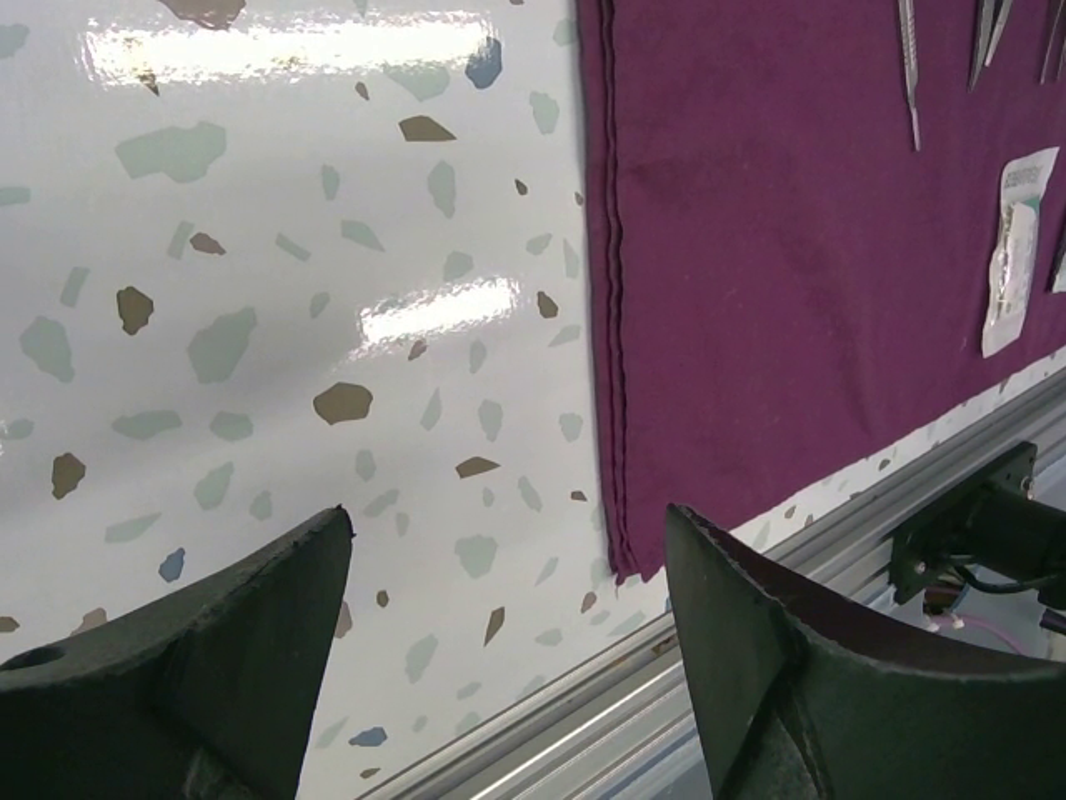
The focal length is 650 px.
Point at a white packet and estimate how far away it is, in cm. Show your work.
Location: (1023, 182)
Edge pixels: (992, 353), (1031, 155)
Size in pixels = √((1031 - 992)² + (353 - 155)²) = 202 px
Physical size ≈ 13.0 cm
Depth = focal length × physical size / size in pixels = 650 × 13.0 / 202 = 41.8 cm
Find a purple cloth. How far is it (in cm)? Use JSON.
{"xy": [790, 265], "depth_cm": 30.8}
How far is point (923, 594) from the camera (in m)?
0.520
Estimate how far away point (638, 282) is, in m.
0.257
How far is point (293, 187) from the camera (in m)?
0.184
